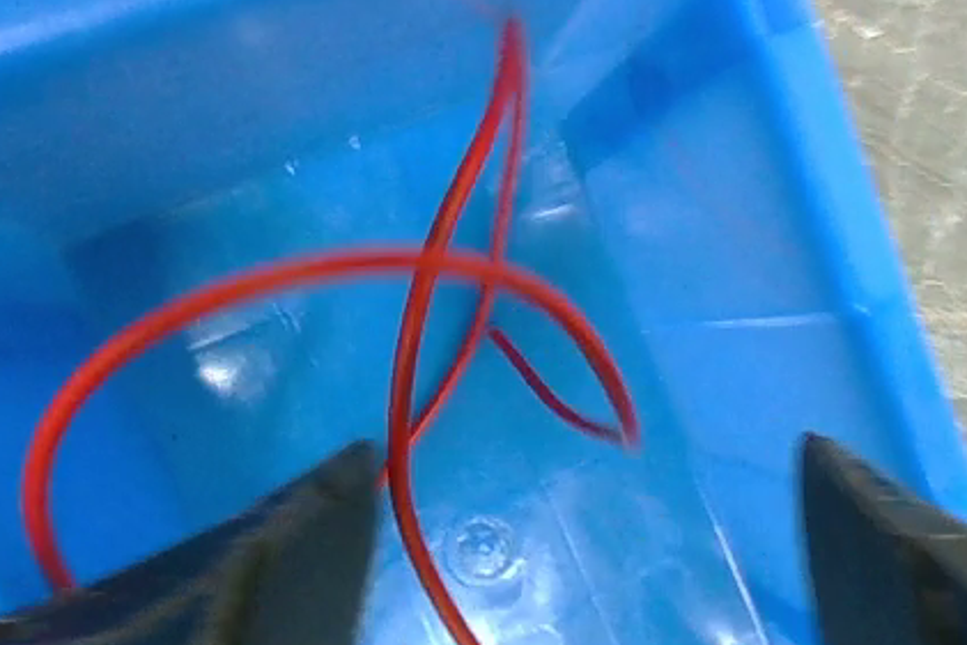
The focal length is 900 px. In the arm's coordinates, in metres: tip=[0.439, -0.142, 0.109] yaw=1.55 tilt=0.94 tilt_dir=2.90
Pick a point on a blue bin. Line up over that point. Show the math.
Blue bin: pixel (113, 120)
Going straight down, the gripper lands at: (488, 440)
Error right in the picture ≈ -0.075 m
Error up in the picture ≈ 0.058 m
Picture right, in the arm's axes = (cos(yaw), sin(yaw)) = (cos(1.55), sin(1.55)) = (0.021, 1.000)
Picture up, in the arm's axes = (-sin(yaw), cos(yaw)) = (-1.000, 0.021)
Move = error right × picture right + error up × picture up = -0.075 × (0.021, 1.000) + 0.058 × (-1.000, 0.021) = (-0.060, -0.074) m
Goal = tip + move = (0.439, -0.142) + (-0.060, -0.074) = (0.379, -0.216) m
Distance to move = √((-0.060)² + (-0.074)²) = 0.095 m
Already lined up (within 0.02 m)? 0.095 ≥ 0.02, so no
